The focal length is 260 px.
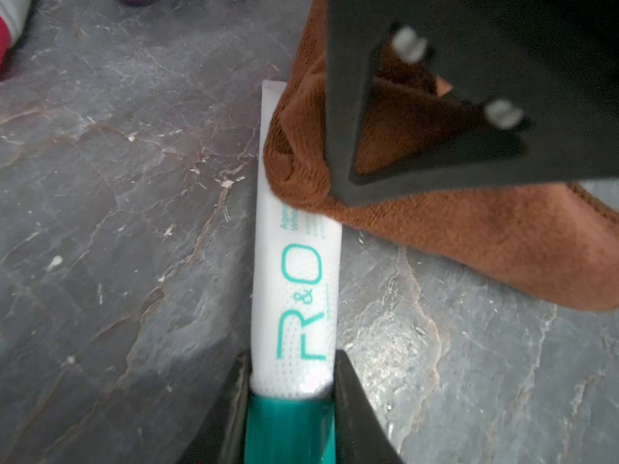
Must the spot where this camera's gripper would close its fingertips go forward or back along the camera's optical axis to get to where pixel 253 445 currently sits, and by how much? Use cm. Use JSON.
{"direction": "back", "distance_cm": 2.3}

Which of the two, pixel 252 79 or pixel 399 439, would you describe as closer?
pixel 399 439

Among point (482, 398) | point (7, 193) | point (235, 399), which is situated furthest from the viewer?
point (482, 398)

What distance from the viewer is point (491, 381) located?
127mm

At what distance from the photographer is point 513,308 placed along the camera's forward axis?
0.14 meters

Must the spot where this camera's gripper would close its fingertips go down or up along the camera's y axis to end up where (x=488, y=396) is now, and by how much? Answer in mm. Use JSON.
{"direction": "down", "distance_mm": 20}

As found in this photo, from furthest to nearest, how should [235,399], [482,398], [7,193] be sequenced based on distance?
[482,398] → [7,193] → [235,399]

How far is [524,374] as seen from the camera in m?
0.13

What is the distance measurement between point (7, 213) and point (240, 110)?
10.5 centimetres

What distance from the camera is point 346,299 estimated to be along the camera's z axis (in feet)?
0.39

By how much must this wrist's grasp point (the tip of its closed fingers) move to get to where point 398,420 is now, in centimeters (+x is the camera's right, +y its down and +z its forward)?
(4.4, 2.3, 1.4)

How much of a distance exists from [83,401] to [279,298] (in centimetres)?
7.5

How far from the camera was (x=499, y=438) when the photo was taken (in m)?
0.12

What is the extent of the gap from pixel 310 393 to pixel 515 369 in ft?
0.37

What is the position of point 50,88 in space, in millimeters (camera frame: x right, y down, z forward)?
(-120, -62, 108)

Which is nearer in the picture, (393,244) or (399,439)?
(399,439)

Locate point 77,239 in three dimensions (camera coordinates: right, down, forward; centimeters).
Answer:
(-9.2, 0.3, 9.5)

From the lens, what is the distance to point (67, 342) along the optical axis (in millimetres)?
85

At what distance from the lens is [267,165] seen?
0.329 feet

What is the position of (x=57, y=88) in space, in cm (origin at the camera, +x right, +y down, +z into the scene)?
(-11.7, -6.2, 10.9)

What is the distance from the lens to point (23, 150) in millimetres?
98

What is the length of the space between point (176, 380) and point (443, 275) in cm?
12.7

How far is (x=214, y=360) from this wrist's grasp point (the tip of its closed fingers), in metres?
0.03

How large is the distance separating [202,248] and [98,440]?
0.07m

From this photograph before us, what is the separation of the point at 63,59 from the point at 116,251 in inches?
3.81

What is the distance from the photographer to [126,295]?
94mm
